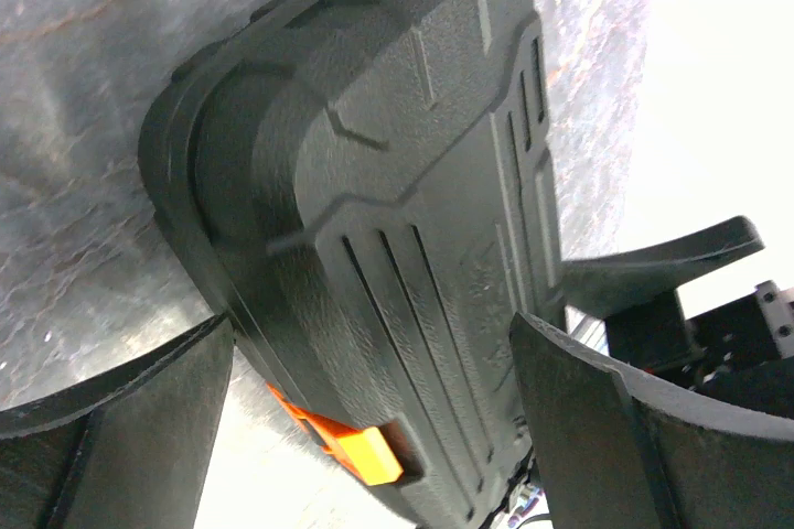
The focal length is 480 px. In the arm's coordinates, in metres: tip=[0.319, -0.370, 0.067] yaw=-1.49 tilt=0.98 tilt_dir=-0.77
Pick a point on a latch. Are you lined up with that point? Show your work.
Latch: at (356, 446)
Spot straight below the gripper: (372, 325)
Gap right in the image ≈ -0.014 m
Gap up in the image ≈ -0.035 m
Image right, in the arm's axes = (cos(yaw), sin(yaw)) = (cos(-1.49), sin(-1.49)) = (0.081, -0.997)
Image up, in the arm's axes = (-sin(yaw), cos(yaw)) = (0.997, 0.081)
Move = gap right · image right + gap up · image up = -0.014 · (0.081, -0.997) + (-0.035) · (0.997, 0.081) = (-0.036, 0.011) m
Goal = tip + move = (0.319, -0.370) + (-0.036, 0.011) = (0.283, -0.359) m
Distance to move = √((-0.036)² + 0.011²) = 0.038 m
Lined up (within 0.02 m)? 0.038 ≥ 0.02, so no
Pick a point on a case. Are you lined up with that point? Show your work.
Case: at (389, 198)
Spot straight below the gripper: (372, 325)
Gap right in the image ≈ -0.010 m, after correcting for the viewing angle (in raw pixels, the point is right of the landing spot)
Gap up in the image ≈ 0.042 m
Image right, in the arm's axes = (cos(yaw), sin(yaw)) = (cos(-1.49), sin(-1.49)) = (0.081, -0.997)
Image up, in the arm's axes = (-sin(yaw), cos(yaw)) = (0.997, 0.081)
Move = gap right · image right + gap up · image up = -0.010 · (0.081, -0.997) + 0.042 · (0.997, 0.081) = (0.041, 0.013) m
Goal = tip + move = (0.319, -0.370) + (0.041, 0.013) = (0.360, -0.357) m
Distance to move = √(0.041² + 0.013²) = 0.043 m
Lined up (within 0.02 m)? 0.043 ≥ 0.02, so no
